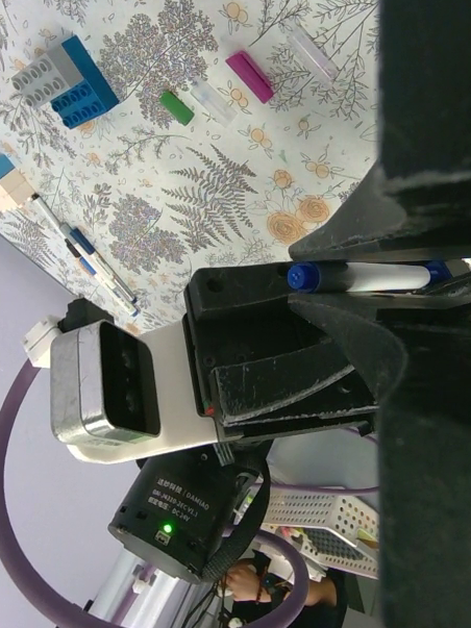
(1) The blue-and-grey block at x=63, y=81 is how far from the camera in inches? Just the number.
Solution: 14.1
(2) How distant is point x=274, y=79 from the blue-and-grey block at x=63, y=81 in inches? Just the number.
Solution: 7.0
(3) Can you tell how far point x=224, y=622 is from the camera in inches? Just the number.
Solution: 34.9
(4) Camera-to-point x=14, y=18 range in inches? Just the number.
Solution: 14.9
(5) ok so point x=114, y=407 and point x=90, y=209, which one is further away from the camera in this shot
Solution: point x=90, y=209
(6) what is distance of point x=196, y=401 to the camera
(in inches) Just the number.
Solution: 7.9
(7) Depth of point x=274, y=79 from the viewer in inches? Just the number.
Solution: 12.4
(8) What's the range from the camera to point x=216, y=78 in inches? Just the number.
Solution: 13.2
